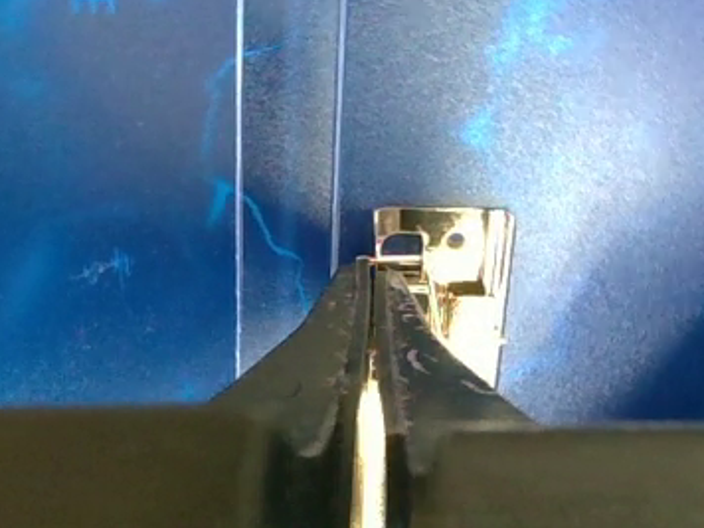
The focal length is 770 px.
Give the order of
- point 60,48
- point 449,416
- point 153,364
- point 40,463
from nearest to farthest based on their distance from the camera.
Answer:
1. point 40,463
2. point 449,416
3. point 60,48
4. point 153,364

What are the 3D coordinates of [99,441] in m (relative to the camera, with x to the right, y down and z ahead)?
(-0.011, 0.008, 0.034)

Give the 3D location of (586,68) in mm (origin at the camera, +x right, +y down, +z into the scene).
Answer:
(47, -40, 151)

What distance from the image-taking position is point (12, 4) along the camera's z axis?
12.4 centimetres

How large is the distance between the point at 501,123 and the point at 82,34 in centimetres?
7.9

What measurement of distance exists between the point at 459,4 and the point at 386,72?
0.062 ft

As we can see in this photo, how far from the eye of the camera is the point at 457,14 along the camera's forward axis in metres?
0.141

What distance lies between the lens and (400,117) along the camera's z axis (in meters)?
0.145

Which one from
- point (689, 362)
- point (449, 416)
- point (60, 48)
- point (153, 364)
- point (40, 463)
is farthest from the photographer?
point (689, 362)

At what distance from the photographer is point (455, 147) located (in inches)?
5.91

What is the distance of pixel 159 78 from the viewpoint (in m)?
0.133

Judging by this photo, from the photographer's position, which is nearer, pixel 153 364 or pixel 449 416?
pixel 449 416

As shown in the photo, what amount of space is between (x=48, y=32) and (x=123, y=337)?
5.6 centimetres

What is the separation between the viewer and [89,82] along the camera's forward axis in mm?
131

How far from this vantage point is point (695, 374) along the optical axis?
18.4cm

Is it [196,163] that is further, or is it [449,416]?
[196,163]

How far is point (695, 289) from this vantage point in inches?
6.91

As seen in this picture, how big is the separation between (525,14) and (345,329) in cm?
7.4

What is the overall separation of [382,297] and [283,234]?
0.026 metres

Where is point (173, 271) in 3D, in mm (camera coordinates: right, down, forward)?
(-33, 1, 145)

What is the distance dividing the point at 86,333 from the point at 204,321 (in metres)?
0.021

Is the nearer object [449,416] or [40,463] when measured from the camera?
[40,463]

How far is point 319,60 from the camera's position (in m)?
0.138
